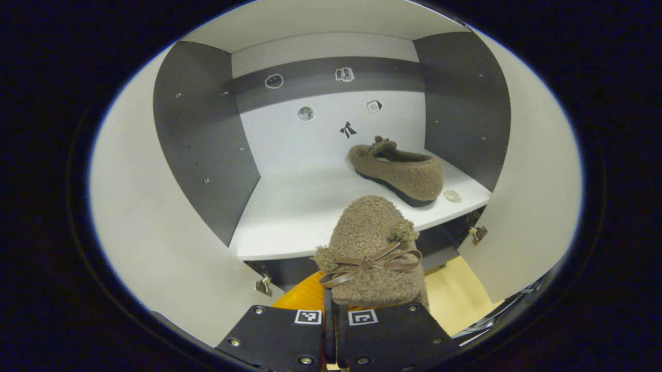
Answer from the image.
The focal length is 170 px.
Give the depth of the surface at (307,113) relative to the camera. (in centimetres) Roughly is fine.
48 cm from the camera.
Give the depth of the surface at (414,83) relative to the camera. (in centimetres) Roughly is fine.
41 cm from the camera.
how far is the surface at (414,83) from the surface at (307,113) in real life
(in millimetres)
About 397 mm apart.
